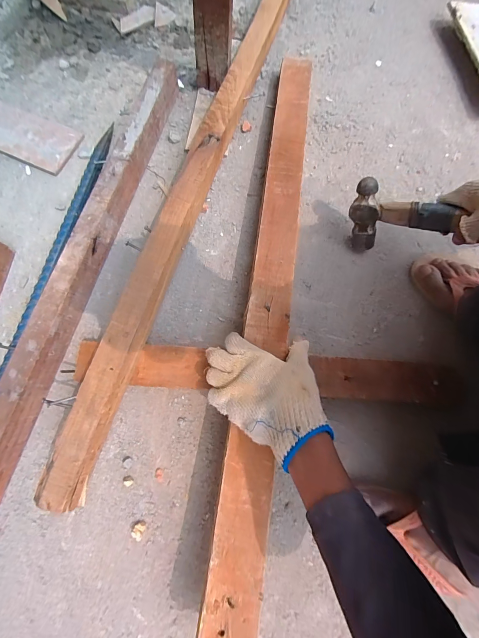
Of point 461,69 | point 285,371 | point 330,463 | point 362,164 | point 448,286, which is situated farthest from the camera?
point 461,69

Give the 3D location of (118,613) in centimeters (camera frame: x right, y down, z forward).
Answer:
(-14.9, 35.0, 39.9)

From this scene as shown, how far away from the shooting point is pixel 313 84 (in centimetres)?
57.9

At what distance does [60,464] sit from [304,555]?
314mm

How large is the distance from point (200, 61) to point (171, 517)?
707 millimetres

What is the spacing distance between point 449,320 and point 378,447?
0.673ft

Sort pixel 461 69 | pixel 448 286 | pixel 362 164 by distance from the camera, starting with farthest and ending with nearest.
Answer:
pixel 461 69
pixel 362 164
pixel 448 286

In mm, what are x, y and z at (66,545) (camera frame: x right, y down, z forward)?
(-223, 285, 406)

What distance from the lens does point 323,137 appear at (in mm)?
551

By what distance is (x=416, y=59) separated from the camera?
60.3cm

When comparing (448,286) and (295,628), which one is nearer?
(295,628)

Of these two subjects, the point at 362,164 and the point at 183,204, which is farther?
the point at 362,164

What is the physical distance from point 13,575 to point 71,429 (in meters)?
0.228

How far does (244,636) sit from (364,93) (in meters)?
0.826

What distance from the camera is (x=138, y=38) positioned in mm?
561

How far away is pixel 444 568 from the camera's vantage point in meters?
0.394

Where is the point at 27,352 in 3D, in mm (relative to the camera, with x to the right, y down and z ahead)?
(-277, 41, 383)

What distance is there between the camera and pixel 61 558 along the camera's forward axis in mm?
403

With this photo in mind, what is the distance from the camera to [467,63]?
60.8 centimetres

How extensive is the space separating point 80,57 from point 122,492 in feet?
2.563

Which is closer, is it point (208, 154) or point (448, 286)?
point (208, 154)

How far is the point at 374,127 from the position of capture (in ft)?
1.852

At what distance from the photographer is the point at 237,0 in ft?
2.017
